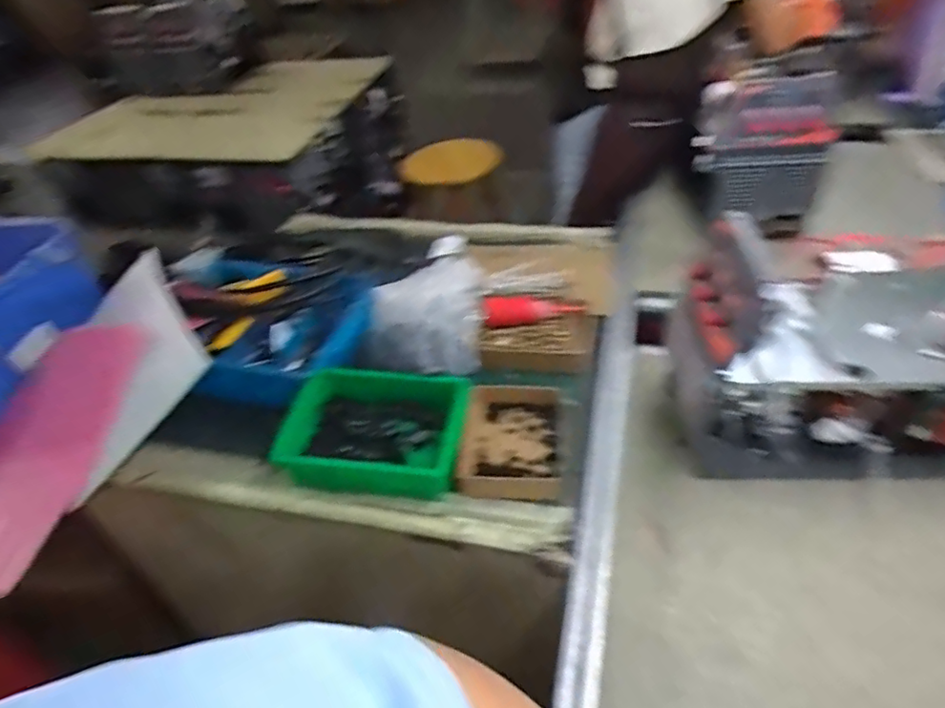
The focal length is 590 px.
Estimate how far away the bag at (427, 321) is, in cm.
91.1
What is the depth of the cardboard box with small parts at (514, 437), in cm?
84.6
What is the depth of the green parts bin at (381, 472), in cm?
84.1
